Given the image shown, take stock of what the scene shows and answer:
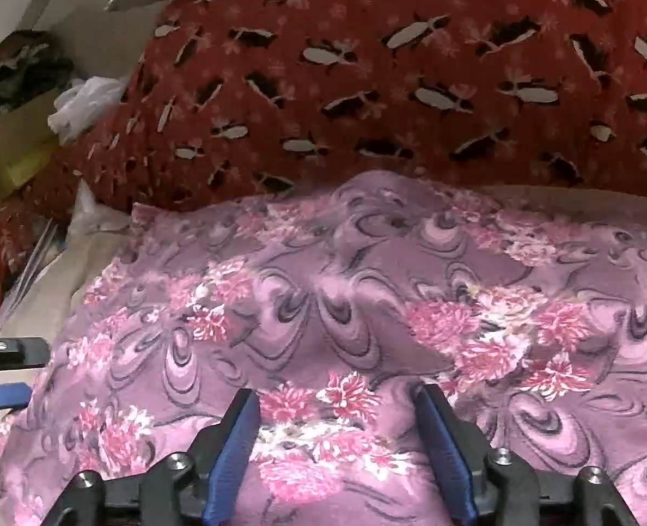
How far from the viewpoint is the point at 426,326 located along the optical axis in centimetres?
11.9

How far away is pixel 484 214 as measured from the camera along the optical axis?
6.75 inches

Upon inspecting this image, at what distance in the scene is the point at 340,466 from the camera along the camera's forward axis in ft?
0.28

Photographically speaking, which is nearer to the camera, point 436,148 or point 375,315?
point 375,315

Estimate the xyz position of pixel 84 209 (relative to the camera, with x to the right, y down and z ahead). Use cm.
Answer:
(-40.7, -10.5, 46.3)

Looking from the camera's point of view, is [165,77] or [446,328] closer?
[446,328]

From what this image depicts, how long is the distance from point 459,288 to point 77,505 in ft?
0.49

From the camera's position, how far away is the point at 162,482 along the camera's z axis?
0.06 metres

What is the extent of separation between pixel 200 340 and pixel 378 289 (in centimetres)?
7.9

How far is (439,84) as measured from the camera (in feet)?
0.79

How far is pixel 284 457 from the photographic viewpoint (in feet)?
0.30

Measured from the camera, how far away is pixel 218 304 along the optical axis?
5.93 inches

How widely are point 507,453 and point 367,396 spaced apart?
0.170ft

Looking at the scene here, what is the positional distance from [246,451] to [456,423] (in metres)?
0.07

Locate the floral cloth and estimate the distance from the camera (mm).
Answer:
[384,305], 125 mm

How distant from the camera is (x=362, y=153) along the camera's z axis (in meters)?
0.31

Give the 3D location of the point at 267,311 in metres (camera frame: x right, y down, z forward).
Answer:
(-0.024, 0.020, 0.139)

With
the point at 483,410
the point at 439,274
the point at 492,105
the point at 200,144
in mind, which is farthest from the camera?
the point at 200,144
